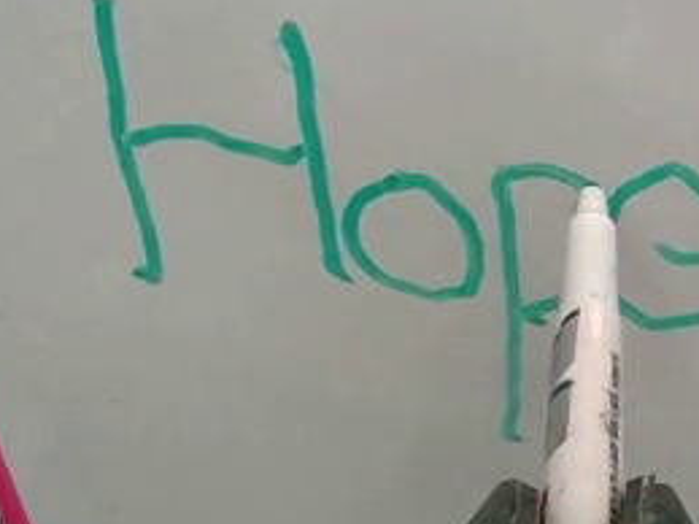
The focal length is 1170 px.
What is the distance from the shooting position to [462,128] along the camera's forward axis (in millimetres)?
218

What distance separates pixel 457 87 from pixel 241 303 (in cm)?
6.7

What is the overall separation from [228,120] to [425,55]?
0.129 feet

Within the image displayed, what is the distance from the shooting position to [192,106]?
0.751 ft

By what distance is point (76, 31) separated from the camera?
22.6cm

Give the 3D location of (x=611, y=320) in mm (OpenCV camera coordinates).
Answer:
(36, 8, 159)

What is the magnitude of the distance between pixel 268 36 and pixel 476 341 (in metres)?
0.071

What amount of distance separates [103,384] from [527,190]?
104 mm

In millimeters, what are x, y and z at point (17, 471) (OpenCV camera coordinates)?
(-73, 48, 286)

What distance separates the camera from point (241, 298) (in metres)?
0.249

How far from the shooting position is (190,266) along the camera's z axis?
0.248m

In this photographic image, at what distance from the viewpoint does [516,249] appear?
0.749 ft

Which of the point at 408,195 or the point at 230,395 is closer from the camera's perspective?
the point at 408,195

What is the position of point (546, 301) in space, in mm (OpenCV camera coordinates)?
(39, 8, 233)

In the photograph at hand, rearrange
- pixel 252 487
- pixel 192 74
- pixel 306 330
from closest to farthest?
pixel 192 74, pixel 306 330, pixel 252 487

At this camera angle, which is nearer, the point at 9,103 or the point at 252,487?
the point at 9,103

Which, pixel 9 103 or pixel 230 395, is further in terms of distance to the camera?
pixel 230 395

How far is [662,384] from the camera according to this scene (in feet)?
0.774

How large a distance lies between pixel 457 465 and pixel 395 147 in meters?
0.076

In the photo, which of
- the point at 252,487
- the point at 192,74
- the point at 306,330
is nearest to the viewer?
the point at 192,74

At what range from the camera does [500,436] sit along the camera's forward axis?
0.252 meters

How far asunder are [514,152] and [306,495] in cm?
9.9

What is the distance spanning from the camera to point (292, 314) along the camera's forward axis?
248 millimetres
